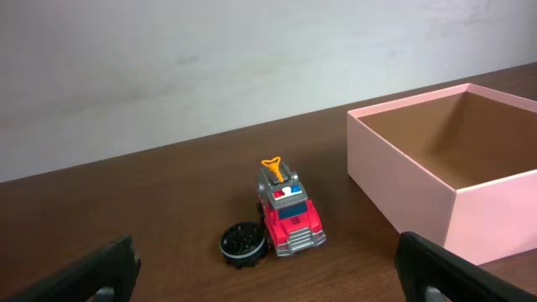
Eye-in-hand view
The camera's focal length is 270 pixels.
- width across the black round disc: 51 mm
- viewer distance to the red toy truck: 285 mm
